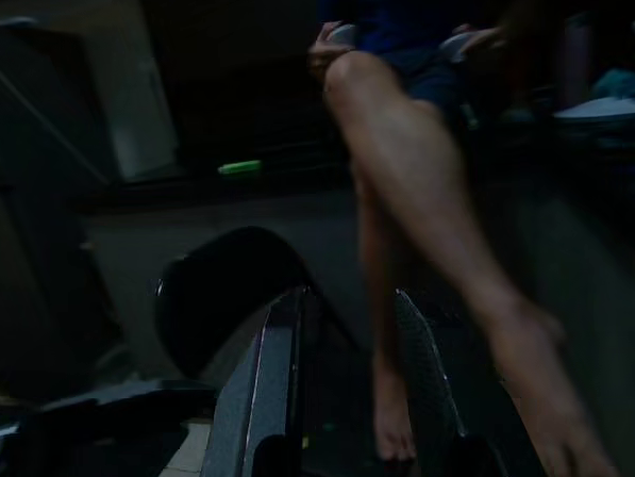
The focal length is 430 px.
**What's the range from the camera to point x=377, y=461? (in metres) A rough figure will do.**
0.73 metres

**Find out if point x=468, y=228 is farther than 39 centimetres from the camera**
Yes

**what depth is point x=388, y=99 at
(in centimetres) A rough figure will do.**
60 centimetres

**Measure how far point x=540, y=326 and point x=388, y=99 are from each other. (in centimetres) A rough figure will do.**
35 centimetres

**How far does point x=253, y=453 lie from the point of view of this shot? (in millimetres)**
64 millimetres

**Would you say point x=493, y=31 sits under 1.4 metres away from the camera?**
Yes

